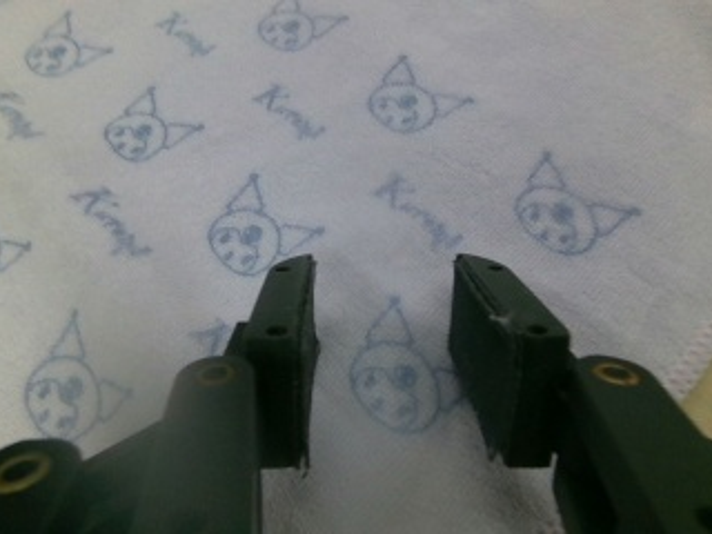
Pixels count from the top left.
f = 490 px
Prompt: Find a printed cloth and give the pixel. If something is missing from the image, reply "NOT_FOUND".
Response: (147,167)

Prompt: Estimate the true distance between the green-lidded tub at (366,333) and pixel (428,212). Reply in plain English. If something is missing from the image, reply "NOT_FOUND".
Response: NOT_FOUND

